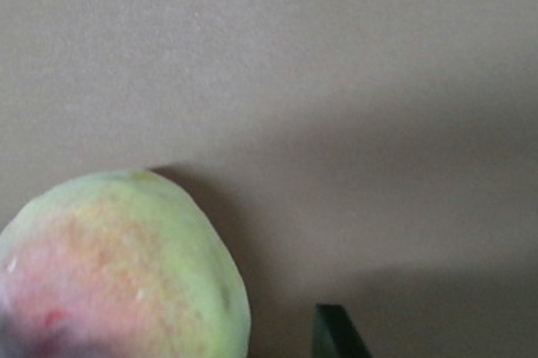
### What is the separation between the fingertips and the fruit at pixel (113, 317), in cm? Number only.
2.4

